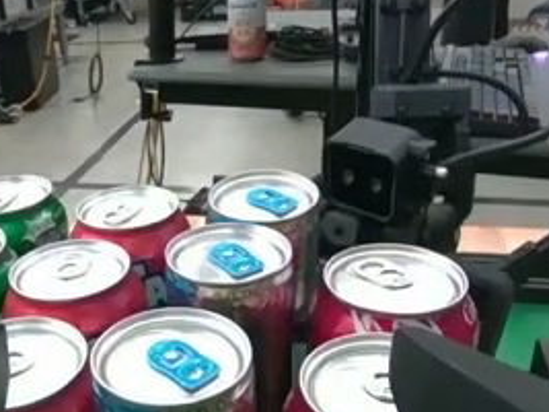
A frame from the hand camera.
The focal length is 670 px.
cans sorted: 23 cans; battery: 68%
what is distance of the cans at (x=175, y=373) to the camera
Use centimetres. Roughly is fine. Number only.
20
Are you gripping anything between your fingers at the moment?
No, nothing visible
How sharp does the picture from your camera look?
Somewhat soft and low-resolution
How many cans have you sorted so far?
23 cans
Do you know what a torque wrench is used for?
It tightens a bolt or nut to a specific torque.
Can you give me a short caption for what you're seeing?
Drink cans grouped near robotic equipment
